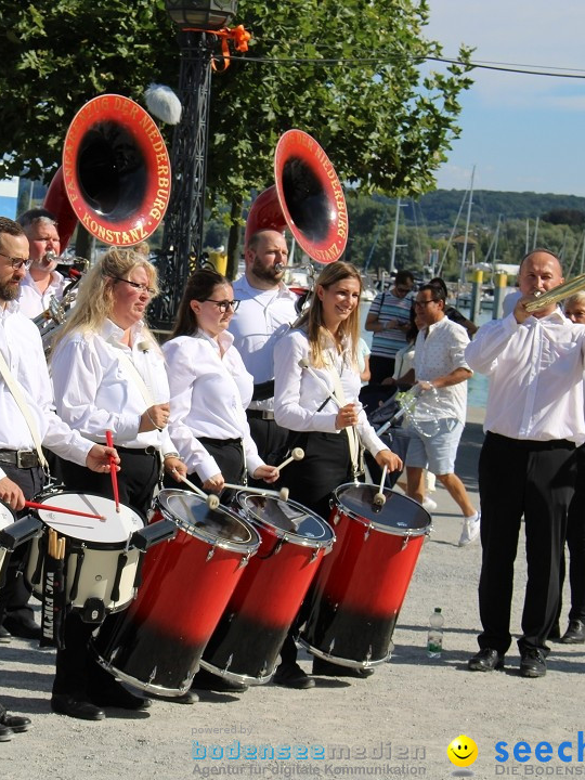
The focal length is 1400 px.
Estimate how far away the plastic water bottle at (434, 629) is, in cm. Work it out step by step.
Edges: (436, 607), (434, 657)
Actual size: about 25.4 cm
Size in pixels = sqrt((436 - 434)^2 + (657 - 607)^2) = 50 px
Depth = focal length * actual size / size in pixels = 1400 * 25.4 / 50 = 711.2 cm
